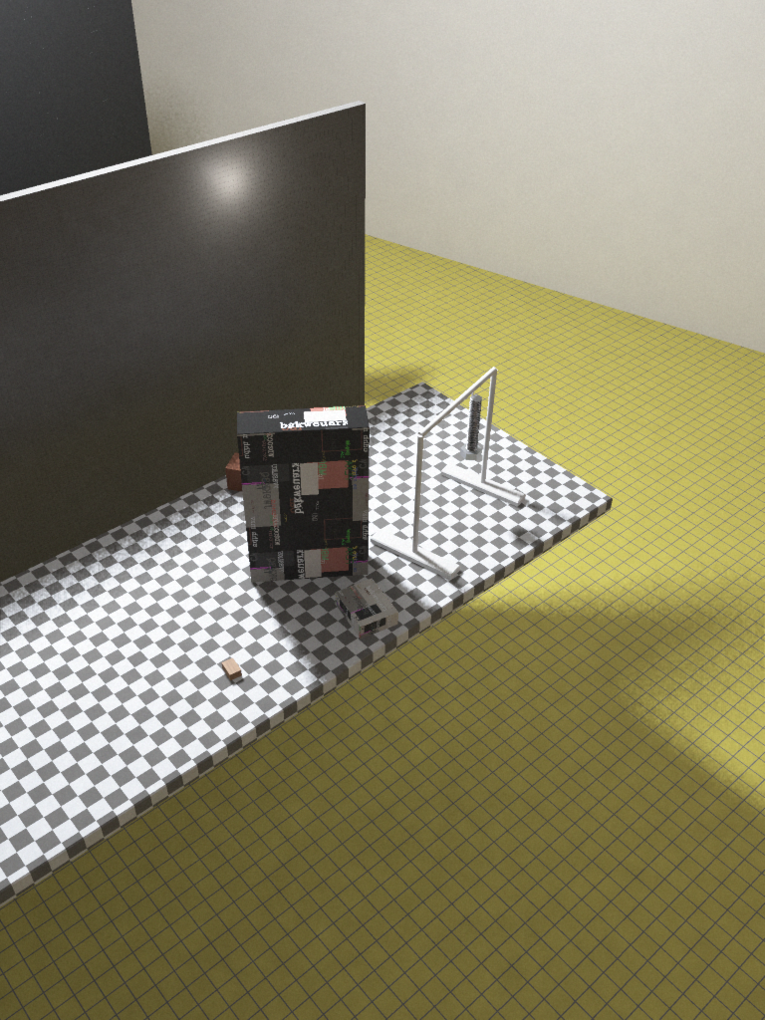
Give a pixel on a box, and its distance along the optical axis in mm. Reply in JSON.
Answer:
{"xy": [366, 608], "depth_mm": 1521}

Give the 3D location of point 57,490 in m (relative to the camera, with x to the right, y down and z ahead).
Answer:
(-0.601, -0.036, 1.829)

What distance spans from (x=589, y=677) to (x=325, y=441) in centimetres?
138.1

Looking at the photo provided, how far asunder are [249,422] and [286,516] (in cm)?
16.7

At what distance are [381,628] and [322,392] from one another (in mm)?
802

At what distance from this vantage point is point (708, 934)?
2033 mm

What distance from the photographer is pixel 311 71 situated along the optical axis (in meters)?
4.249

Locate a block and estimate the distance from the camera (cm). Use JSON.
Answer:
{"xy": [231, 668], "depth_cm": 144.4}

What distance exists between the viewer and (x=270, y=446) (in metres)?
1.431

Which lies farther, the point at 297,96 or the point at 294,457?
the point at 297,96

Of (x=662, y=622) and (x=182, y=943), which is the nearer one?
(x=182, y=943)

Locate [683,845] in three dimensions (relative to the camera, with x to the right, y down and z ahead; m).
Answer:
(0.666, 0.741, 2.189)

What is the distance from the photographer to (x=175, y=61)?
4.628m

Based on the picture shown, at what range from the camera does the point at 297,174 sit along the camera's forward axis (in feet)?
6.016

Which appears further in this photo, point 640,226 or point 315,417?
point 640,226

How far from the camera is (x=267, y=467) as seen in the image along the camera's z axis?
145.4cm

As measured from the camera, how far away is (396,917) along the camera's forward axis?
205.1 centimetres

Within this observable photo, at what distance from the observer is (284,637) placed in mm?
1511

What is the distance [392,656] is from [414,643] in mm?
75
